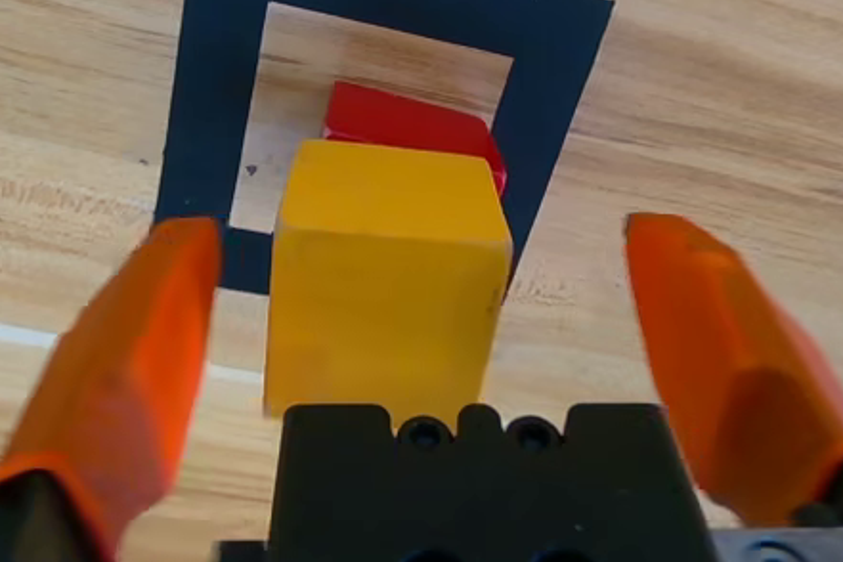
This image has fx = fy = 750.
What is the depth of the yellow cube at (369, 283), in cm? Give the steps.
Real size ≈ 3.7 cm
Endpoints: (272, 277), (501, 293)
Size in pixels = sqrt((501 - 272)^2 + (293 - 277)^2) = 230 px
Distance = focal length * real size / size in pixels = 750 * 3.7 / 230 = 12.1 cm
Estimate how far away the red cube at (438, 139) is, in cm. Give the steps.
Real size ≈ 4.3 cm
Endpoints: (329, 103), (501, 160)
Size in pixels = sqrt((501 - 329)^2 + (160 - 103)^2) = 181 px
Distance = focal length * real size / size in pixels = 750 * 4.3 / 181 = 17.8 cm
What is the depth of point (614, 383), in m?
0.232
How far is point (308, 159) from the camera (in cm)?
13.9
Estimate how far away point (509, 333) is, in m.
0.223
